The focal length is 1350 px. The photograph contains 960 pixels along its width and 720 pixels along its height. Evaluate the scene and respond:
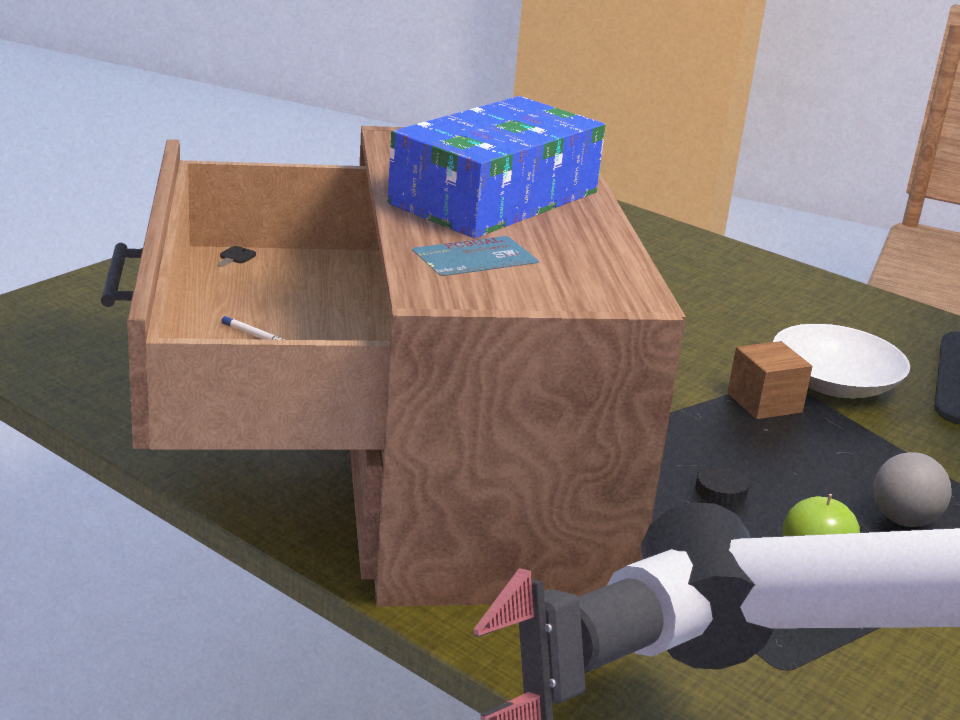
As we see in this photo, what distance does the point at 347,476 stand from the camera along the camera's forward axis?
1221 millimetres

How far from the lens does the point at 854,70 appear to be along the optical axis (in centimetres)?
356.8

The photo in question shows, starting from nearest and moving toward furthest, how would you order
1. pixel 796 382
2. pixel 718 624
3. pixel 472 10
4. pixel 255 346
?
pixel 718 624, pixel 255 346, pixel 796 382, pixel 472 10

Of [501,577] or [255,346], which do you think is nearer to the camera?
[255,346]

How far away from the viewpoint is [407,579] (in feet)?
3.450

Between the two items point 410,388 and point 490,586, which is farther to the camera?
point 490,586

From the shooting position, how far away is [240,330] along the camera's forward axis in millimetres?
1159

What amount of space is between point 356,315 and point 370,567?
249 mm

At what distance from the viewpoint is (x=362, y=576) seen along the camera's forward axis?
106.6 cm

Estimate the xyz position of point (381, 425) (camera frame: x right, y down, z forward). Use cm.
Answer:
(-7.3, 4.9, 100.6)

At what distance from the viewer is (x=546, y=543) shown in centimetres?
105.3

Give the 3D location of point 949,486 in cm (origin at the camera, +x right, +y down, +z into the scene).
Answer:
(41.5, 11.2, 119.6)

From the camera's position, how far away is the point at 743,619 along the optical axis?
886 millimetres

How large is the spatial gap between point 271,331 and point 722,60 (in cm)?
213.9

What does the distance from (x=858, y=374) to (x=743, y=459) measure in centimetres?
24.7

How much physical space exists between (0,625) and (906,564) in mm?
1518

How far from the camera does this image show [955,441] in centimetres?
136.9

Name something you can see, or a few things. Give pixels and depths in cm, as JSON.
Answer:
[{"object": "card", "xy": [474, 255], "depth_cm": 104.7}, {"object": "bowl", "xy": [846, 359], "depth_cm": 149.6}]
